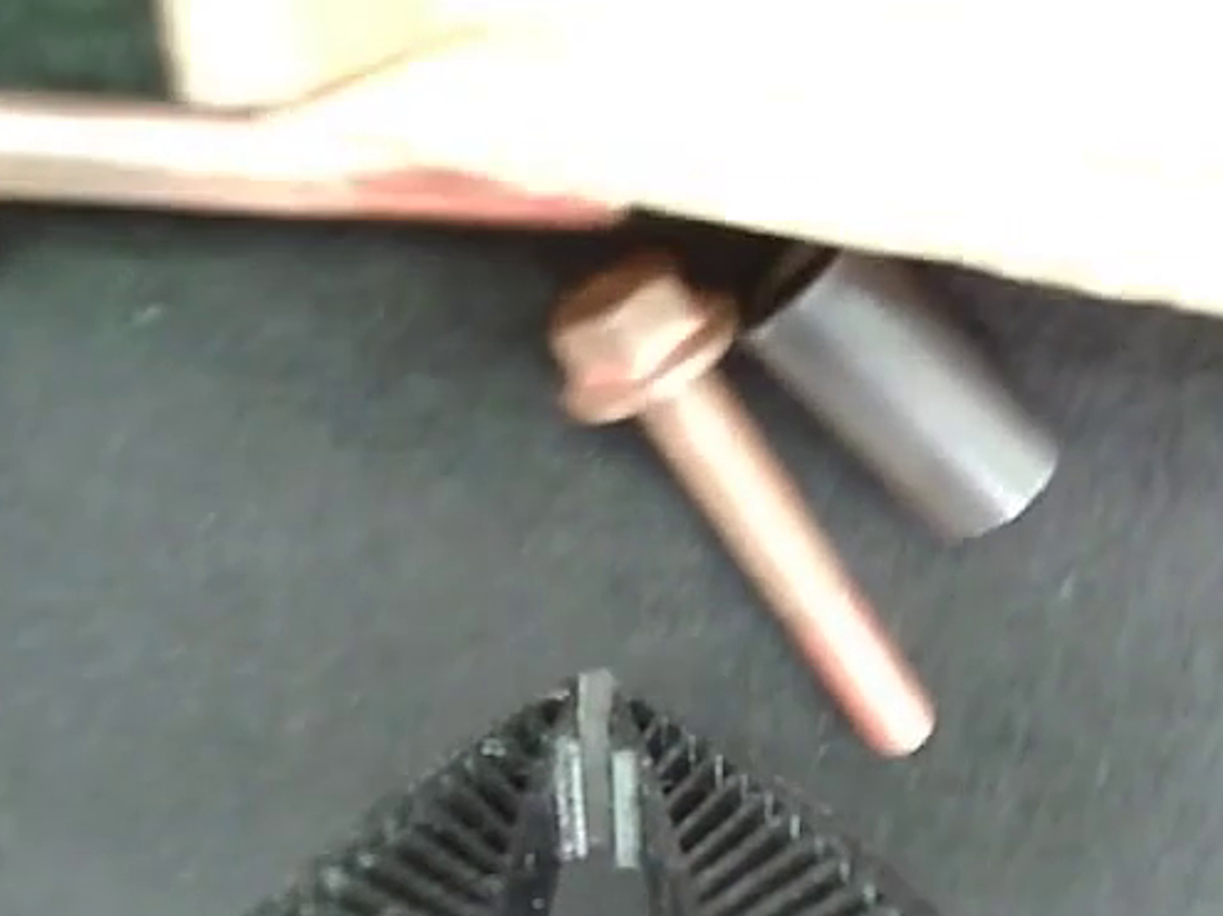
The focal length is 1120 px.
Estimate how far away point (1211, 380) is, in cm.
11.5
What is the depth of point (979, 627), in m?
0.132
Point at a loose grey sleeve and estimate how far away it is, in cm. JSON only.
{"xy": [899, 429], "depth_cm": 11.8}
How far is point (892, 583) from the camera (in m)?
0.130
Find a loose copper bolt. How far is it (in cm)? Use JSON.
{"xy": [738, 540], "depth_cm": 12.7}
